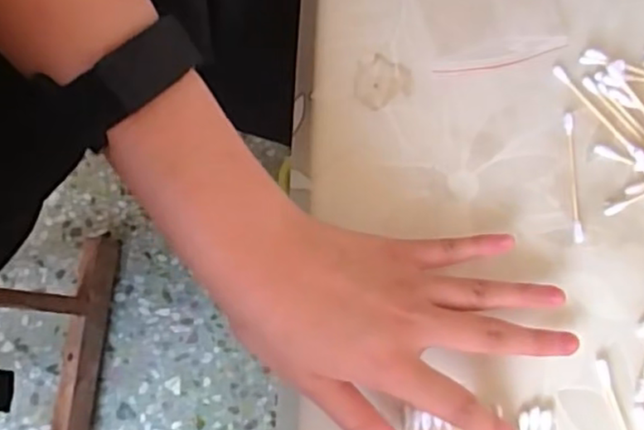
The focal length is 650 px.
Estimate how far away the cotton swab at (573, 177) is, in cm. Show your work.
Opposite edges: (569, 111), (579, 244)
True size ≈ 7.0 cm
Size in pixels = √((579 − 569)² + (244 − 111)²) = 133 px
Depth = focal length × true size ÷ size in pixels = 650 × 7.0 ÷ 133 = 34.2 cm
